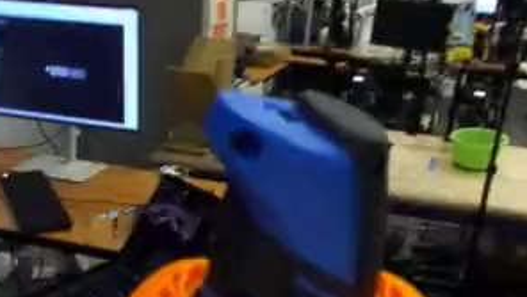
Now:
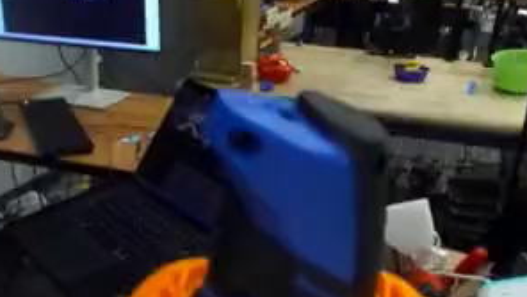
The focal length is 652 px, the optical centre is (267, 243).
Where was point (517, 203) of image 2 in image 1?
[476, 275]
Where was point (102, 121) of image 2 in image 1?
[80, 196]
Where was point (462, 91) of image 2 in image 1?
[422, 166]
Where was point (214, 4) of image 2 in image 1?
[189, 80]
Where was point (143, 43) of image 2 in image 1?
[121, 122]
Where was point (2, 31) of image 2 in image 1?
out of view
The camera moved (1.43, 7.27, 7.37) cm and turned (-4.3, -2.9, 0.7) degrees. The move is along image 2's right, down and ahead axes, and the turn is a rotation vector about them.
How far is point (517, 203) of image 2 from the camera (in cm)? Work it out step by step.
Match in image 1: (476, 275)
Lens distortion: small
With the camera's turn undone = (476, 275) rotated by (4.3, 2.9, -0.7) degrees = (513, 223)
Parallax in y = 223 - 203 = 20 px
Pixels from centre = 223 - 243 = -20 px
Depth = (focal length × move down - pixels from centre × move ahead) / parallax = (652 × 7.27 - (-20) × 7.37) / 20 = (4740.04 - (-147.4)) / 20 = 4887.44 / 20 = 244.4 cm
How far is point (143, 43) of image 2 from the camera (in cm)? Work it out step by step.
Match in image 1: (121, 122)
Lens distortion: small
With the camera's turn undone = (121, 122) rotated by (4.3, 2.9, -0.7) degrees = (151, 74)
Parallax in y = 74 - 43 = 31 px
Pixels from centre = 74 - 243 = -169 px
Depth = (focal length × move down - pixels from centre × move ahead) / parallax = (652 × 7.27 - (-169) × 7.37) / 31 = (4740.04 - (-1245.53)) / 31 = 5985.57 / 31 = 193.1 cm
